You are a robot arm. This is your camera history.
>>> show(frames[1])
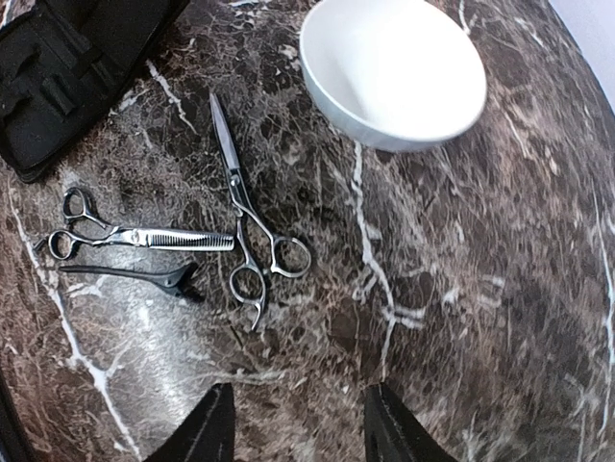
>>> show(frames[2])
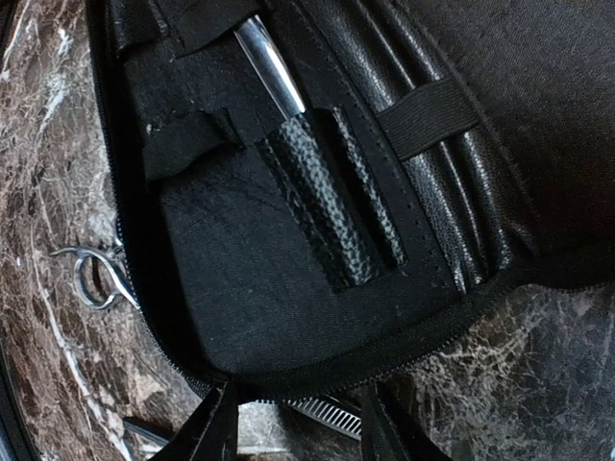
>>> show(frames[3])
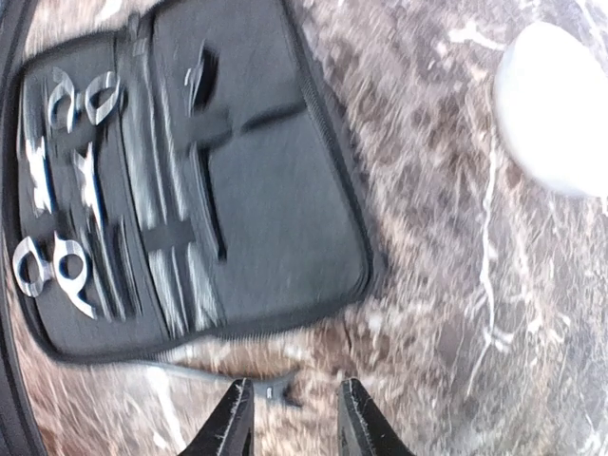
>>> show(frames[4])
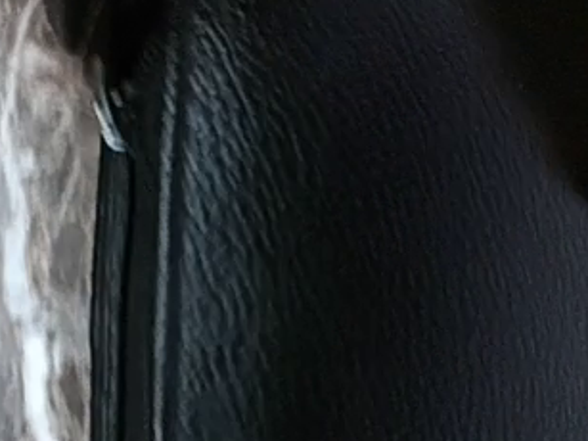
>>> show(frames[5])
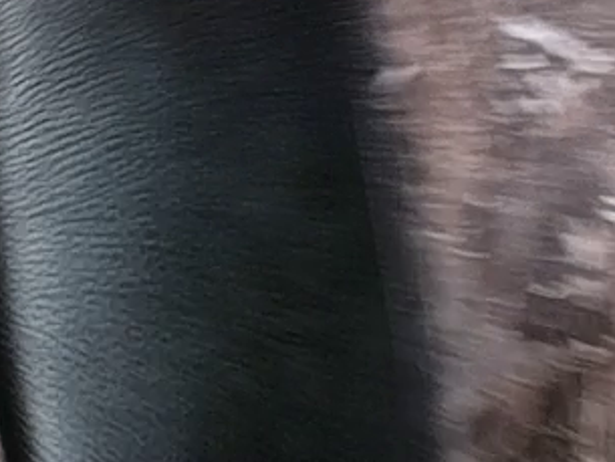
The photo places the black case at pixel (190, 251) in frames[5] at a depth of 159 mm.
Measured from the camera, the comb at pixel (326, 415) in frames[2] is 103 mm away.
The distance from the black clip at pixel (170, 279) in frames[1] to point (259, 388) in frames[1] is 93 mm.
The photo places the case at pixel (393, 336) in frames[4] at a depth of 99 mm.
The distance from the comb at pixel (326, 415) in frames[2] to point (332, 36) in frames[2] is 132 mm.
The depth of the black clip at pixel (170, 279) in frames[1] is 199 mm.
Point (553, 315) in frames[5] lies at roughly 208 mm from the camera.
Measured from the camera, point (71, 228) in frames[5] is 152 mm away.
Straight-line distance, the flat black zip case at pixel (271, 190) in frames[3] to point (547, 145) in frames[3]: 157 mm.
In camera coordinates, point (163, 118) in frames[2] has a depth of 107 mm.
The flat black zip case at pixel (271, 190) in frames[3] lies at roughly 176 mm from the camera.
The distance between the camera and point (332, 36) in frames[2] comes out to 101 mm.
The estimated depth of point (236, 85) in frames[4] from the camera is 100 mm.
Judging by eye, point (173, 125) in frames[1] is 224 mm from the camera.
